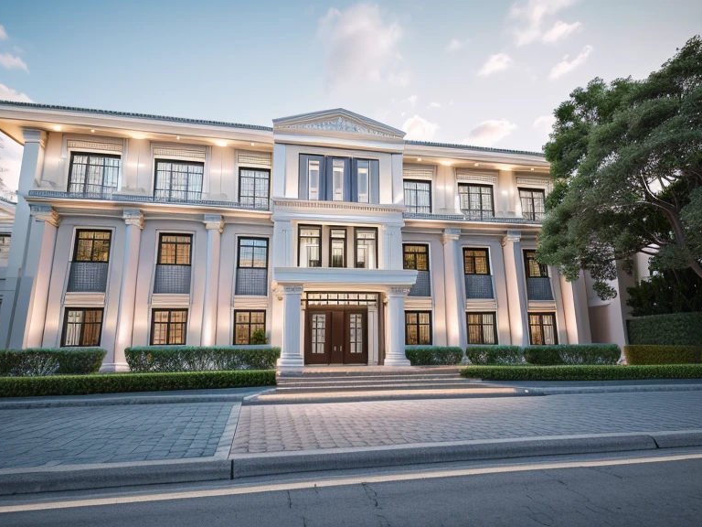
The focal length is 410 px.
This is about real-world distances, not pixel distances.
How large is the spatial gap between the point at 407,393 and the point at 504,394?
110 inches

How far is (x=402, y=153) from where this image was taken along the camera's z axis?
1983 centimetres

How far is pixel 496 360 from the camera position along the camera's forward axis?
18.5m

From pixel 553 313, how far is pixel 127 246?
70.7 feet

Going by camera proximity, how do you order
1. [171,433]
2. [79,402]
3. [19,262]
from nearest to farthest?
[171,433], [79,402], [19,262]

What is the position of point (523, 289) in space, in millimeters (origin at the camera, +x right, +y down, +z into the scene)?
(9093, 1382, 22077)

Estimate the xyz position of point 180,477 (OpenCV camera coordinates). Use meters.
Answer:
(-1.92, 2.40, 4.56)

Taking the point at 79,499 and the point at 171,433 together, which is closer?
the point at 79,499

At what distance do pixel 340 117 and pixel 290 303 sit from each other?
9090 mm

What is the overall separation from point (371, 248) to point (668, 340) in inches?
561

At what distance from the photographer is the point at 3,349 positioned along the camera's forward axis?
614 inches

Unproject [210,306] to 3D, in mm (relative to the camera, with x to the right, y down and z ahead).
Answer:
(-6359, 1964, 18354)

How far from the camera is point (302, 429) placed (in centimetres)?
680

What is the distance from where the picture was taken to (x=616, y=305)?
22439 mm

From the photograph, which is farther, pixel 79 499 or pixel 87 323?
pixel 87 323

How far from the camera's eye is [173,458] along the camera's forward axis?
192 inches

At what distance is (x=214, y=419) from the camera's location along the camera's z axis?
7.85m

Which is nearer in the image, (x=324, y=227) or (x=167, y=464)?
(x=167, y=464)

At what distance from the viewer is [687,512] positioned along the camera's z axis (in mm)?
3537

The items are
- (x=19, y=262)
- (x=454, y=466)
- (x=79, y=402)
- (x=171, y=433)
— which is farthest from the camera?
(x=19, y=262)

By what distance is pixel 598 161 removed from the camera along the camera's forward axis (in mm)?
16278

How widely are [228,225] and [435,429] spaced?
15622mm

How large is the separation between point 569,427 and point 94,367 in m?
15.2
